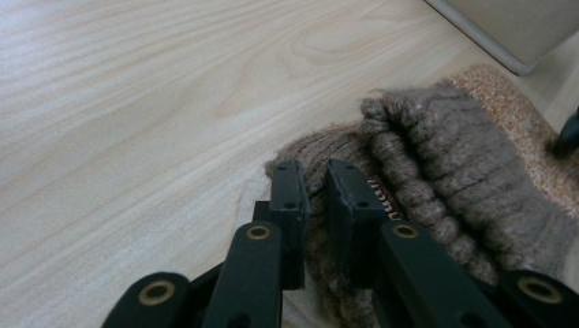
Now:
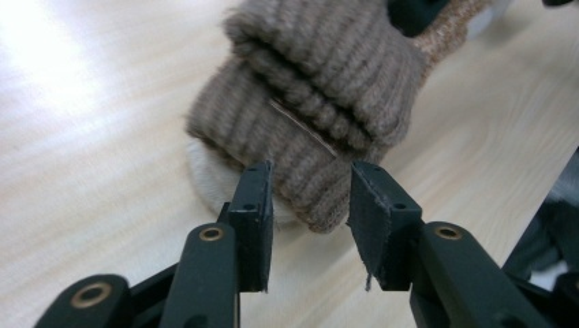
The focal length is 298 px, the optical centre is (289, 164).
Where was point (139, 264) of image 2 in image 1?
out of view
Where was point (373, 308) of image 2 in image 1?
out of view
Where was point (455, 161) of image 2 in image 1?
hidden
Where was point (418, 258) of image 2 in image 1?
on the gripper
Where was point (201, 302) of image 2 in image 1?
on the gripper
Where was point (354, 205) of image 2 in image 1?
on the gripper
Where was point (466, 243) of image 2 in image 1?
on the gripper
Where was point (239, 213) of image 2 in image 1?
on the gripper
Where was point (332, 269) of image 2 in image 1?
out of view
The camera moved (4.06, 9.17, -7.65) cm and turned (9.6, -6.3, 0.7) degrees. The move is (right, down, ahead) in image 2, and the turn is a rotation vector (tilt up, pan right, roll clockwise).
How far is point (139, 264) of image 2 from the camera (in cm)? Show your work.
In image 1: out of view, so can't triangulate
Estimated depth ≈ 13.3 cm
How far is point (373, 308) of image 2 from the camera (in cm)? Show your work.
In image 1: out of view, so can't triangulate
Estimated depth ≈ 14.0 cm
